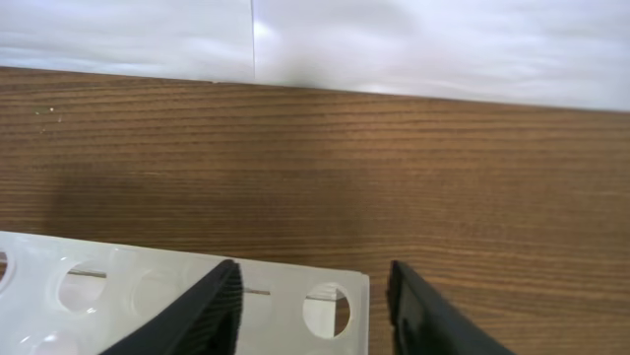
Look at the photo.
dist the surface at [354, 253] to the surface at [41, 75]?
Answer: Close to 28.2 cm.
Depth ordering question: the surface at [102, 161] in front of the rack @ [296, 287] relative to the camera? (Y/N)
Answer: N
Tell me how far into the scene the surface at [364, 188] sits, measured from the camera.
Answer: It's roughly 24.5 cm from the lens.
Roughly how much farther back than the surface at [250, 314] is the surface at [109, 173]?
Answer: It's 11.3 cm farther away.
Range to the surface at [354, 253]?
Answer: 22.3 cm.
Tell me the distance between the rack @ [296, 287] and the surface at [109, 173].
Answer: roughly 18.0 cm
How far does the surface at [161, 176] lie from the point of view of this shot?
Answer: I'd say 23.0 cm.
